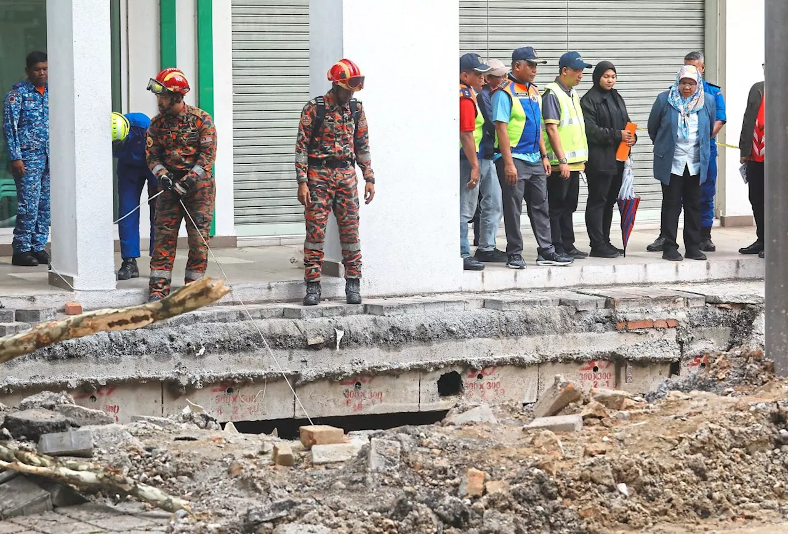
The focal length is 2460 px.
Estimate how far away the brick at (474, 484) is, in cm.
1089.8
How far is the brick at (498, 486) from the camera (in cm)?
1089.8
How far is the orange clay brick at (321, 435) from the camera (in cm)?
1246.1
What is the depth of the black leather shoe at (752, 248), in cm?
2359.4
